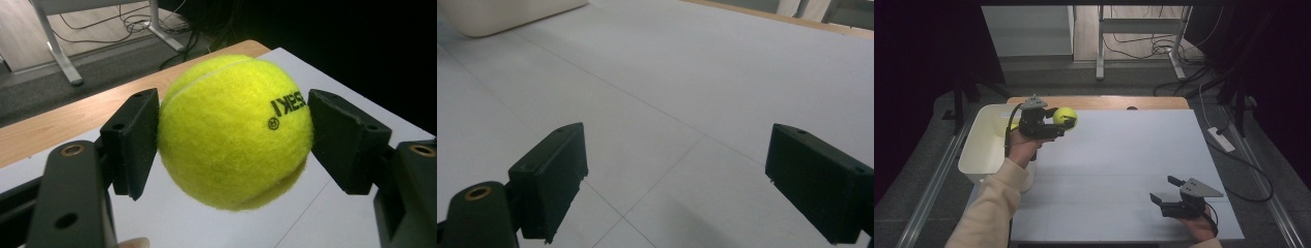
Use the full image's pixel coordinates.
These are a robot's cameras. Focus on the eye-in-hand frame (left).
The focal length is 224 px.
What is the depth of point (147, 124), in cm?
9.4
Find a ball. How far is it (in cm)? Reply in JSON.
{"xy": [234, 133], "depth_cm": 8.3}
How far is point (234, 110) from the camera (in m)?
0.083
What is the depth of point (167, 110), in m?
0.099
